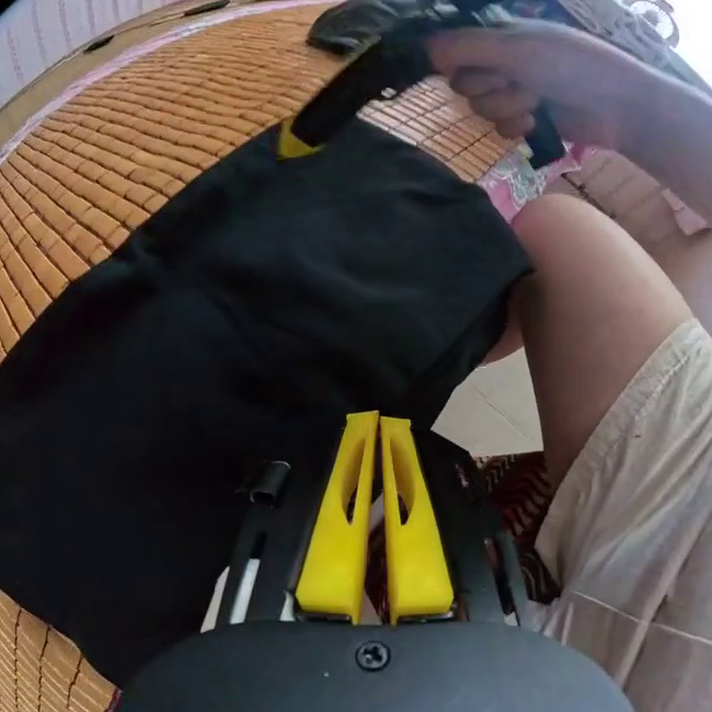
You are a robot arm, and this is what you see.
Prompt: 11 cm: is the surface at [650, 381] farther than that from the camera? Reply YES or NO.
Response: YES

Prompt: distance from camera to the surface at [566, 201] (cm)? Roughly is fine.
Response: 30 cm

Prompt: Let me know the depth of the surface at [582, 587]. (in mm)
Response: 141 mm

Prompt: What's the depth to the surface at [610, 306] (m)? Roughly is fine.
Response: 0.21 m

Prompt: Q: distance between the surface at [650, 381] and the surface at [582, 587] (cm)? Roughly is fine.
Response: 16 cm

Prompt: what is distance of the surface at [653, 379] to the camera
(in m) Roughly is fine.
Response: 0.16 m

